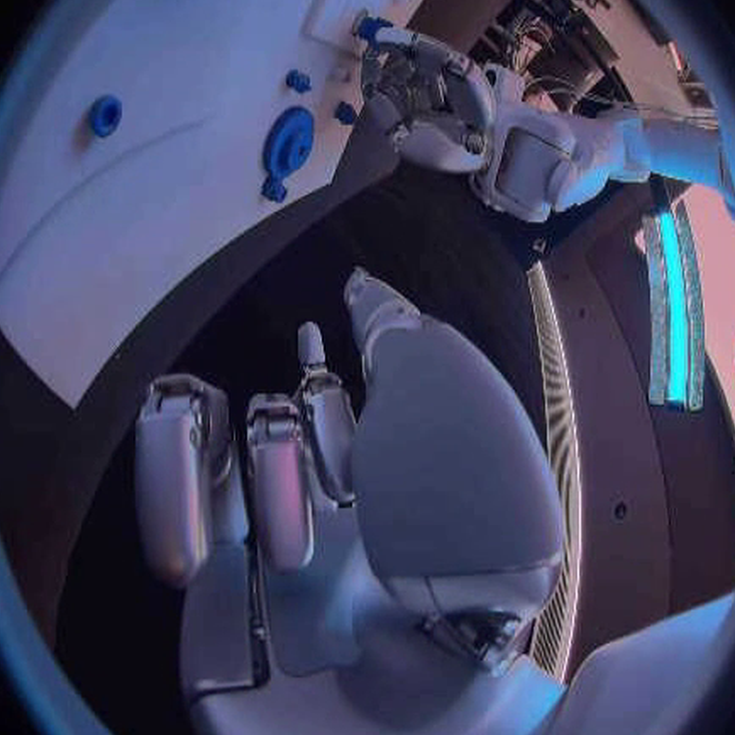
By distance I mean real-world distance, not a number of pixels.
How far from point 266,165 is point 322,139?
0.100 metres

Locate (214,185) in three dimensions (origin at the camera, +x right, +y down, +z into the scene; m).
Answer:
(-0.123, -0.117, 0.138)

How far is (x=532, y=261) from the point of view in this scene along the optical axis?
229.7 cm

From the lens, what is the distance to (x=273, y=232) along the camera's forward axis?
306 mm

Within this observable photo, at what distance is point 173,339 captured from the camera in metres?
0.213

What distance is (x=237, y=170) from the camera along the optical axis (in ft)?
0.495

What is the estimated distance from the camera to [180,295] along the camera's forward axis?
194 millimetres

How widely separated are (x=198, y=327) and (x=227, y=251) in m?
0.091

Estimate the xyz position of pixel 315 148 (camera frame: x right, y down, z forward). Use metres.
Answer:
(-0.064, -0.216, 0.229)

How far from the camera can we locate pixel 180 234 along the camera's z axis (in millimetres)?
135

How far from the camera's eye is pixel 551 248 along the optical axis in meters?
2.128

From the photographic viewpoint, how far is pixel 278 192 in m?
0.200

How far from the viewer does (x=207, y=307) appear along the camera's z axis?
25.4cm

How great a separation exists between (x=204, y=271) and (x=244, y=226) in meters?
0.063

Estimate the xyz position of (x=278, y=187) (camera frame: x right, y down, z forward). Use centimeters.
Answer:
(-9.2, -14.8, 19.8)
